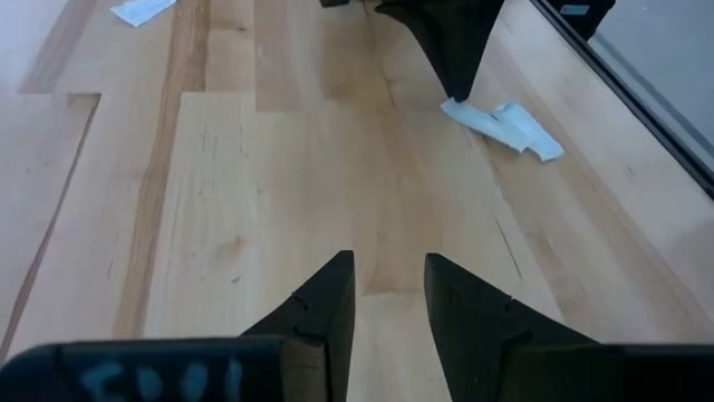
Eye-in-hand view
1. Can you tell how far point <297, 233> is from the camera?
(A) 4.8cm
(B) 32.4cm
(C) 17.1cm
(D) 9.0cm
C
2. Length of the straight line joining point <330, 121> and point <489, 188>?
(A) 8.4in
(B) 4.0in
B
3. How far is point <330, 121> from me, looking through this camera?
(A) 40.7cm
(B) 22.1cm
B
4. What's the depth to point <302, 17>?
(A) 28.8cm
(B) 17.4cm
A
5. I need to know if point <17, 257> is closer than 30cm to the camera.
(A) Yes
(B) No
A
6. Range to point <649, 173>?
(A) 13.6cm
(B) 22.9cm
B
